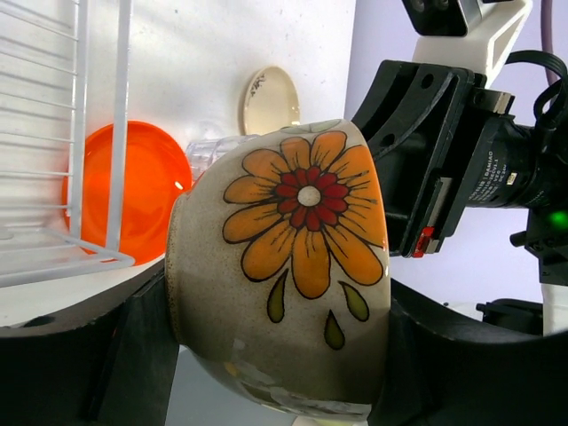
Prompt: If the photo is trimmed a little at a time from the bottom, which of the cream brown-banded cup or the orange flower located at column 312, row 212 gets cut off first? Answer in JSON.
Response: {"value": "the cream brown-banded cup"}

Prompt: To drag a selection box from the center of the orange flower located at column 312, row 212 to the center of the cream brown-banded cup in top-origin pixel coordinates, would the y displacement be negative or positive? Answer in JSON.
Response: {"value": "positive"}

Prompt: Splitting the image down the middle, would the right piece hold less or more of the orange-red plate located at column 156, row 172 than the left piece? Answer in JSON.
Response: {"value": "less"}

